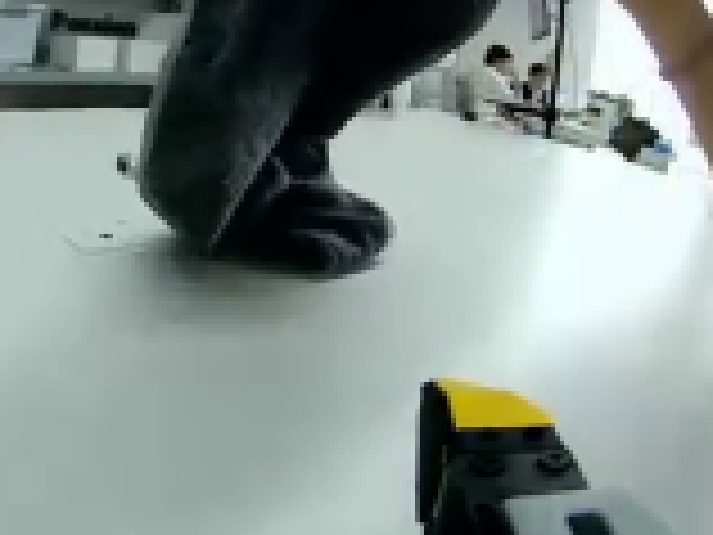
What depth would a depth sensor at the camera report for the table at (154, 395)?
Approximately 0.253 meters.
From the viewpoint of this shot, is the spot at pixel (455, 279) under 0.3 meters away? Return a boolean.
False
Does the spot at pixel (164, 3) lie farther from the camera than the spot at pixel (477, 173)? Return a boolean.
True
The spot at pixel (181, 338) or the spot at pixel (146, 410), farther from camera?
The spot at pixel (181, 338).
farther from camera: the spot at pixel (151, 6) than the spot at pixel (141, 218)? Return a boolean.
True
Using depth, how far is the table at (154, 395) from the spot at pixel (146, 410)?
Approximately 0.013 meters.
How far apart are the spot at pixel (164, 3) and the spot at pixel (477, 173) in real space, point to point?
Approximately 2.985 meters.
